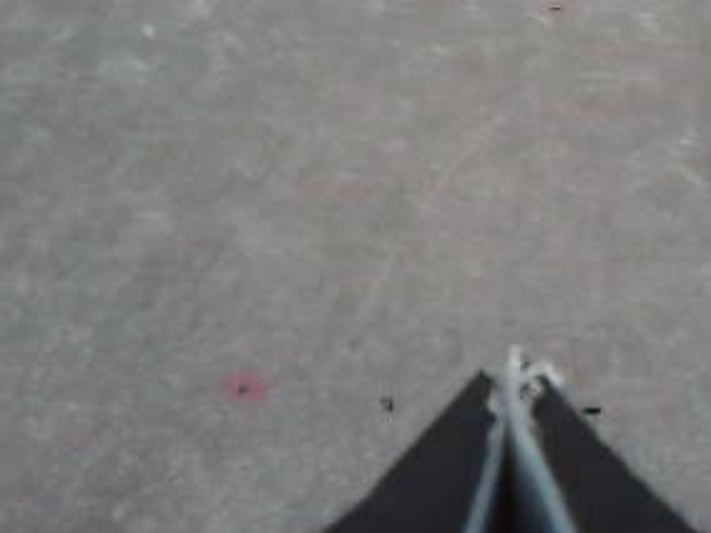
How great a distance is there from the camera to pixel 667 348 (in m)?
0.312

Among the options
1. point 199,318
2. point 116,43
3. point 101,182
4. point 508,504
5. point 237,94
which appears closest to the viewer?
point 508,504

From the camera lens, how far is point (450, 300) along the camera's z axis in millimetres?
327

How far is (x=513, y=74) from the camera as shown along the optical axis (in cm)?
43.5

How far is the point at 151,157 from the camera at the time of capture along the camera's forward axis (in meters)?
0.382

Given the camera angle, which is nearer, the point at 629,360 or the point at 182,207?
the point at 629,360

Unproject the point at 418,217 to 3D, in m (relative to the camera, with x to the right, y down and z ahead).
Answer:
(0.020, -0.015, 0.359)

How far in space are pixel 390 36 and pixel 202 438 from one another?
8.78 inches

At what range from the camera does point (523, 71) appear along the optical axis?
438 millimetres

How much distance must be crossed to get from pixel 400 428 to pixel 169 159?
139 millimetres

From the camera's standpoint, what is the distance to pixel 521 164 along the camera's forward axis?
1.262ft

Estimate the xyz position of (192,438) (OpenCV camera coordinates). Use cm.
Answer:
(-3.9, 4.1, 28.6)

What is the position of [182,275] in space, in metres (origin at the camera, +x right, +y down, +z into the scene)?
(-0.049, 0.002, 0.335)

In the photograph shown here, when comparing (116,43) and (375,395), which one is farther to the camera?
(116,43)

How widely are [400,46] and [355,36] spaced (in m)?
0.020

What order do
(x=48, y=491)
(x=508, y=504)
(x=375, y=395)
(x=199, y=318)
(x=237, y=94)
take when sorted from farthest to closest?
(x=237, y=94), (x=199, y=318), (x=375, y=395), (x=48, y=491), (x=508, y=504)

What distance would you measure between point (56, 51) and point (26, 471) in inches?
8.04

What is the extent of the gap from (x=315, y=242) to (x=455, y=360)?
6.4 cm

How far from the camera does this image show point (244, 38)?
0.451m

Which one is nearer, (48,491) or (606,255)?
(48,491)

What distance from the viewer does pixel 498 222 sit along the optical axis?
358mm

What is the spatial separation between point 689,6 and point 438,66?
135mm

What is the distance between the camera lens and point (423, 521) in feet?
0.308
